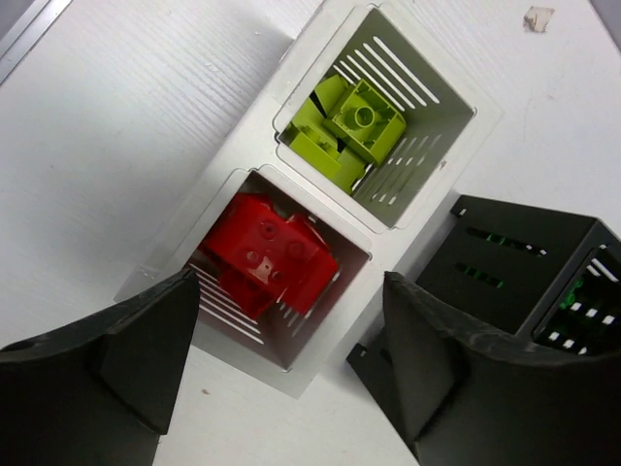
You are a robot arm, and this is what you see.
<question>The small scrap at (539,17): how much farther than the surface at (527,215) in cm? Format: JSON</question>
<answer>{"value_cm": 6.0}</answer>
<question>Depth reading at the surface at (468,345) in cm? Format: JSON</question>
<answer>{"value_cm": 7.6}</answer>
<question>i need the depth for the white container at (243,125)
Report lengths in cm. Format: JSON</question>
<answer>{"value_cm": 16.9}</answer>
